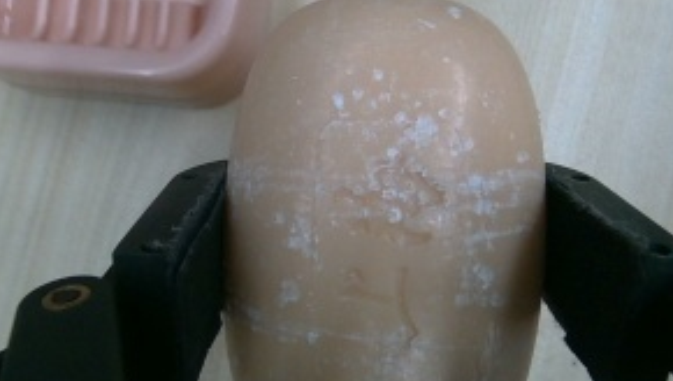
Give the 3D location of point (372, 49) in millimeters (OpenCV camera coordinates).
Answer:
(5, -21, 76)

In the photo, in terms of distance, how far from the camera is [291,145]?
0.076 m

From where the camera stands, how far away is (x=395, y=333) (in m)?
0.074

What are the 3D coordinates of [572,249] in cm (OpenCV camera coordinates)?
(3.8, 0.9, 8.1)

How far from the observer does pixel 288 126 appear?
0.077 metres

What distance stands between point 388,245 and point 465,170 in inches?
0.62

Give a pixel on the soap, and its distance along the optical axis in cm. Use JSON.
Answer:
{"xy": [384, 224], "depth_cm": 7.3}

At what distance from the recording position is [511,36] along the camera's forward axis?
15.3 centimetres

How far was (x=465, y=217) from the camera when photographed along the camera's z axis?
0.245ft

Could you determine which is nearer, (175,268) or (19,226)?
(175,268)

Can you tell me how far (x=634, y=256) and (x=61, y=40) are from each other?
0.140m

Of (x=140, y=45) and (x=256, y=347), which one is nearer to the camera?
(x=256, y=347)

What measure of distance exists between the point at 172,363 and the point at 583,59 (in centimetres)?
14.3

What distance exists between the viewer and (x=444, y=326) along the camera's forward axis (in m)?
0.075

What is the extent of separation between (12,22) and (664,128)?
0.191 meters

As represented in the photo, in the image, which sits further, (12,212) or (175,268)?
(12,212)

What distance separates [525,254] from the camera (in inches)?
3.19

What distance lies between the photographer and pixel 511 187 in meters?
0.078
